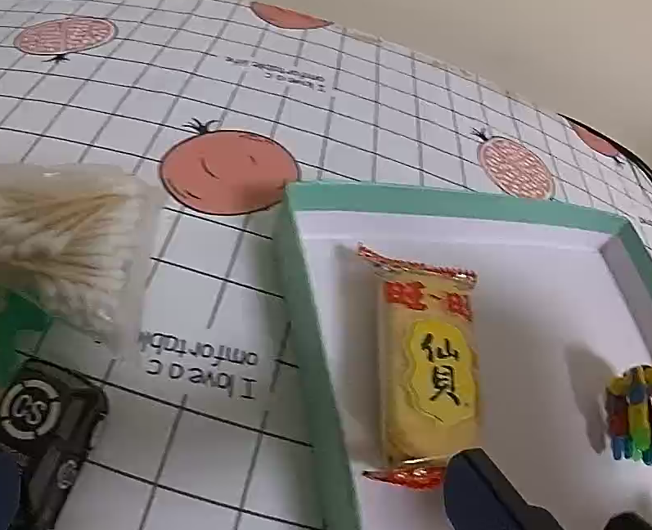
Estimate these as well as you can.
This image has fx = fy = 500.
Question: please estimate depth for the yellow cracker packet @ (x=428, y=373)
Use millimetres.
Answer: 159 mm.

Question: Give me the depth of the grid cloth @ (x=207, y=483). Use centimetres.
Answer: It's 14.1 cm away.

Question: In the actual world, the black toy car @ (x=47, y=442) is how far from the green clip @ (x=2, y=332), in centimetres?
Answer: Roughly 5.3 cm.

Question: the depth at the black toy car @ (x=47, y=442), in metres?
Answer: Maybe 0.114 m.

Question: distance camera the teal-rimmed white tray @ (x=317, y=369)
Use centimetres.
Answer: It's roughly 15.8 cm from the lens.

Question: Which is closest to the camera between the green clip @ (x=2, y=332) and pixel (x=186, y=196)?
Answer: That would be the green clip @ (x=2, y=332).

